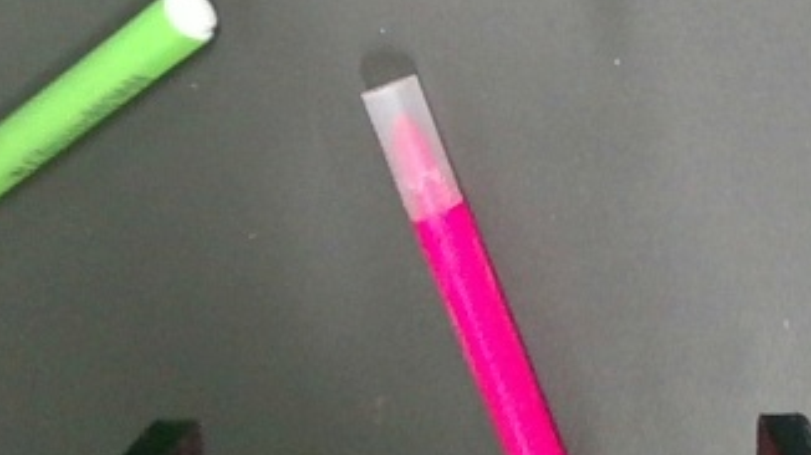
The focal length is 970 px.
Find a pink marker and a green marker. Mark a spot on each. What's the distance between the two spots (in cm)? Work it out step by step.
Pink marker: pixel (434, 205), depth ≈ 25.3 cm
Green marker: pixel (175, 26), depth ≈ 24.5 cm
Gap in the image plane ≈ 8.0 cm
Depth gap = 25.3 − 24.5 = 0.8 cm
Straight-line distance = √(gap in the image plane² + depth gap²) = √(8.0² + 0.8²) = 8.0 cm
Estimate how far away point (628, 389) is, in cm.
26.1
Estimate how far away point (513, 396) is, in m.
0.259
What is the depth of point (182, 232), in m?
0.272
